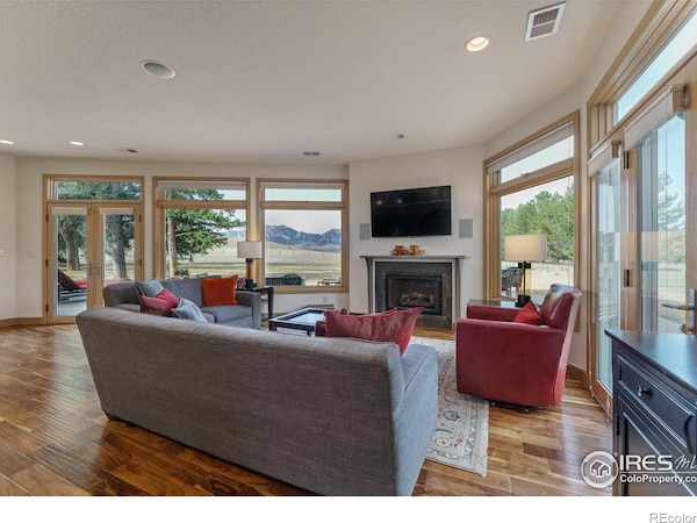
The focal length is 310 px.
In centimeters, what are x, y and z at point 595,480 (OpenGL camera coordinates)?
(128, -114, -160)

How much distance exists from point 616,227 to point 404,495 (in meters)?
2.29

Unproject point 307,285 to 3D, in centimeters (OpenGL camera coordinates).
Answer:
(-75, -43, -569)

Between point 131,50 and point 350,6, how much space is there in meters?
1.66

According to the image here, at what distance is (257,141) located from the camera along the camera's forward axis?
4.33 meters

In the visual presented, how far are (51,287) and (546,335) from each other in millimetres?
6924

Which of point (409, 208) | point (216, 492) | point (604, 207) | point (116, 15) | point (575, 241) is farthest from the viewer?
point (409, 208)

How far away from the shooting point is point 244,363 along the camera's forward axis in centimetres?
143

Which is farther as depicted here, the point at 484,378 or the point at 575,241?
the point at 575,241

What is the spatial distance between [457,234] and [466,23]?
3.07 metres

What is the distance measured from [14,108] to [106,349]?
3.21m

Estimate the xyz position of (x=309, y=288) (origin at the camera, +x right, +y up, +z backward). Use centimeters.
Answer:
(-70, -49, -565)

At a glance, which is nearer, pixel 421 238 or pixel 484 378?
pixel 484 378

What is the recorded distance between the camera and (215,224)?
5.49m

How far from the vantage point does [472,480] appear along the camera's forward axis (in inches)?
62.7

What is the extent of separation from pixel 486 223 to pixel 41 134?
6009 millimetres

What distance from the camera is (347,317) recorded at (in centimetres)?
153

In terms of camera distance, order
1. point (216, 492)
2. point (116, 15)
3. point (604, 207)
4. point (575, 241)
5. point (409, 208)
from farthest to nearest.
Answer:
point (409, 208)
point (575, 241)
point (604, 207)
point (116, 15)
point (216, 492)

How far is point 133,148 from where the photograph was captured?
4.58 meters

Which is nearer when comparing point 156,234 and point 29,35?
point 29,35

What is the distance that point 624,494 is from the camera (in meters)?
1.16

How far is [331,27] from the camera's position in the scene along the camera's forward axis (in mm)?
2081

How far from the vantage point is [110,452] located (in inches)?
71.6
